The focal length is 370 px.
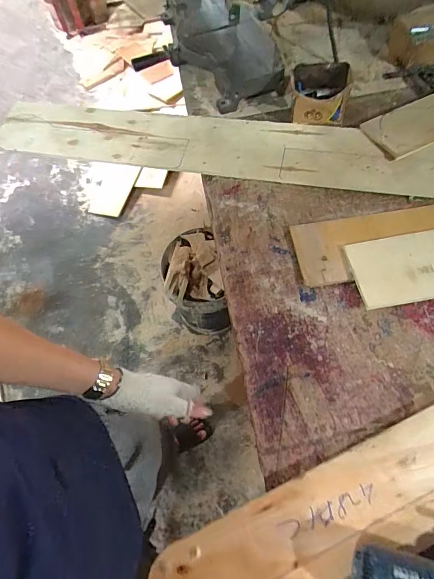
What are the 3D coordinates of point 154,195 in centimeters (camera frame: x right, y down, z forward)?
(-27.1, -40.7, 161.5)

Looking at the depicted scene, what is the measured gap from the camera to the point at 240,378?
129.1cm

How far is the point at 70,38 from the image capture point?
218.5 cm

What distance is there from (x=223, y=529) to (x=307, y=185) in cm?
59.3

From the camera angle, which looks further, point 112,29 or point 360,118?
point 112,29

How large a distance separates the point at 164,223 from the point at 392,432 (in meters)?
1.229

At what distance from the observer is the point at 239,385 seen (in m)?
1.283

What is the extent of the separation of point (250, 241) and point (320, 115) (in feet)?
0.986

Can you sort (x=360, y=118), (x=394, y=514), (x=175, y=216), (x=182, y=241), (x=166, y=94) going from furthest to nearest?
(x=166, y=94), (x=175, y=216), (x=182, y=241), (x=360, y=118), (x=394, y=514)

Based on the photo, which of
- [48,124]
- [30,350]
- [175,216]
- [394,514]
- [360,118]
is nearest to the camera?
[30,350]

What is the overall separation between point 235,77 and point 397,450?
0.788m

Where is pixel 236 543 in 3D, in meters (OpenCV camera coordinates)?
(0.024, 0.325, 0.476)

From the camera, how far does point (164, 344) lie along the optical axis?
4.506 feet

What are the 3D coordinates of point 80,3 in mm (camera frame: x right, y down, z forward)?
(-783, -1643, 2145)

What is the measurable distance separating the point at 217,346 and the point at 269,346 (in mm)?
764

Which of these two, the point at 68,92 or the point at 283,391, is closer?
the point at 283,391

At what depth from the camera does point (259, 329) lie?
619 mm

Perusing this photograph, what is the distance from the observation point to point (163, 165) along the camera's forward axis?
0.778 m

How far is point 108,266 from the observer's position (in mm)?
1531

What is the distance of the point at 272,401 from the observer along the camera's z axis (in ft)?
1.854

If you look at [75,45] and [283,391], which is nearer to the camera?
[283,391]

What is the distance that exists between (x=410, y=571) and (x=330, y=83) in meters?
0.817

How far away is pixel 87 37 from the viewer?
6.839 ft
